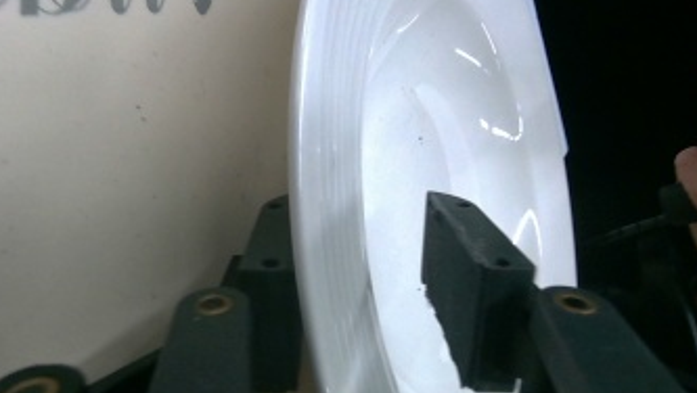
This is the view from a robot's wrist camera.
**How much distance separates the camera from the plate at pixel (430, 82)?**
~0.169 m

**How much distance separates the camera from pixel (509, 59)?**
~0.196 m

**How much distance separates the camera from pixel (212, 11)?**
~0.103 m

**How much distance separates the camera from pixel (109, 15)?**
~0.083 m

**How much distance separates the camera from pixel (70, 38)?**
~0.076 m

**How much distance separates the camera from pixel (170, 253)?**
~0.089 m

